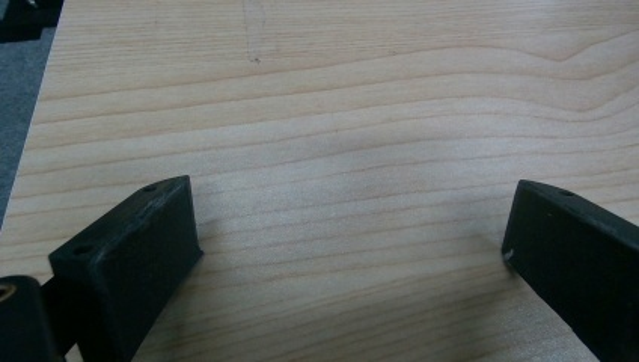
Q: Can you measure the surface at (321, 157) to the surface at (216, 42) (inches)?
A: 3 inches
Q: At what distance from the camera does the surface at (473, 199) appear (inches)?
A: 4 inches
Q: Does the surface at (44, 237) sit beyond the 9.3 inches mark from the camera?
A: no
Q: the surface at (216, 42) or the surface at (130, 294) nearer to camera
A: the surface at (130, 294)
